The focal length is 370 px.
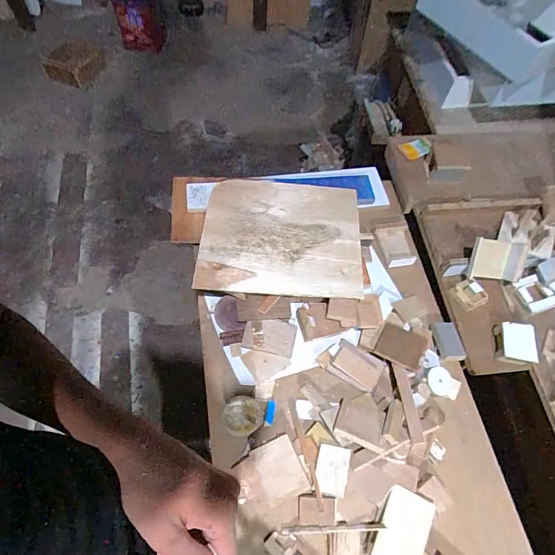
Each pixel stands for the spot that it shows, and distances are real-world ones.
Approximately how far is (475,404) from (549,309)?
0.861ft

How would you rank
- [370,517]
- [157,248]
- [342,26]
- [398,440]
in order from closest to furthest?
[370,517] → [398,440] → [157,248] → [342,26]

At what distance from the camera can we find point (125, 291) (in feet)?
5.202

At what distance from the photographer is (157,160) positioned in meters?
1.898

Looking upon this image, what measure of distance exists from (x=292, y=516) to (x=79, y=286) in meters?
1.381

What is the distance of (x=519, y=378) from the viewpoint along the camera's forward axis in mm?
744

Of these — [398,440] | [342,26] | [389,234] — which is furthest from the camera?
[342,26]

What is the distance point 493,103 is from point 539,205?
310mm

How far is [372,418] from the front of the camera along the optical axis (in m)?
0.651

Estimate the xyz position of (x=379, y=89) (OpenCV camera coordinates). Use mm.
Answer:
(385, -697, 1553)

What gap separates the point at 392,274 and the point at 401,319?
0.423 feet

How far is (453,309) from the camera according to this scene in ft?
2.651

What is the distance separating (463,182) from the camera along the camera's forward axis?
0.969 metres

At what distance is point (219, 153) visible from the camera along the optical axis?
2034mm

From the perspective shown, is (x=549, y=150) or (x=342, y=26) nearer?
(x=549, y=150)

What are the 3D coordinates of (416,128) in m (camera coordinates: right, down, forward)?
(0.455, -0.477, 1.332)

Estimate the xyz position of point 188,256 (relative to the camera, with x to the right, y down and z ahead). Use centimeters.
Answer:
(-39.1, -8.1, 166.6)

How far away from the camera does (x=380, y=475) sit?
597mm

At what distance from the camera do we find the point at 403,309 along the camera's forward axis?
2.617 feet

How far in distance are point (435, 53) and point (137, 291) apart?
1.321 meters

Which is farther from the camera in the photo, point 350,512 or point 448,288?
point 448,288

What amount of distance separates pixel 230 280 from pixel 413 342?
1.269 feet

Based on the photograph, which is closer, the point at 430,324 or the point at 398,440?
the point at 398,440
